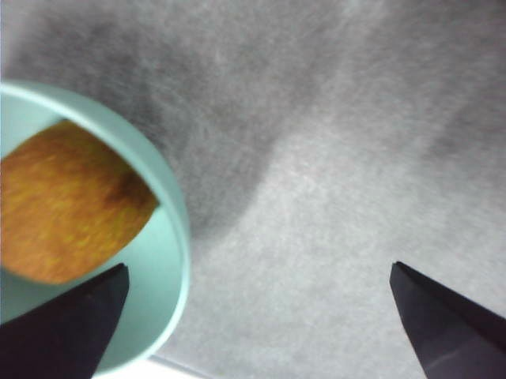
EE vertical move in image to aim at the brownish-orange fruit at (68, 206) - up
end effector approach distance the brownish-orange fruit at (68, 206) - 0.8 cm
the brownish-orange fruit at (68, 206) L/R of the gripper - left
